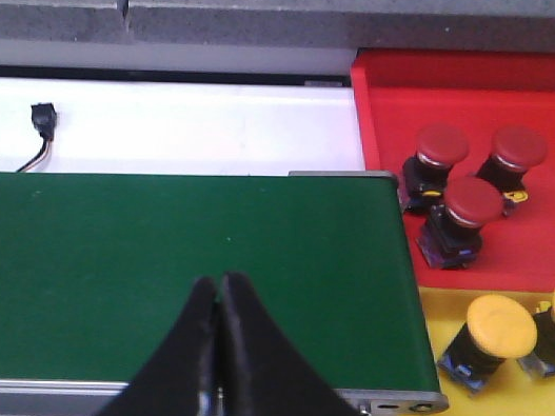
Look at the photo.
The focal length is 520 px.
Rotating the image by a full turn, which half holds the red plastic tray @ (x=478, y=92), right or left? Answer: right
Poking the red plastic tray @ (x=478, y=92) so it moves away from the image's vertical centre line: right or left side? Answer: left
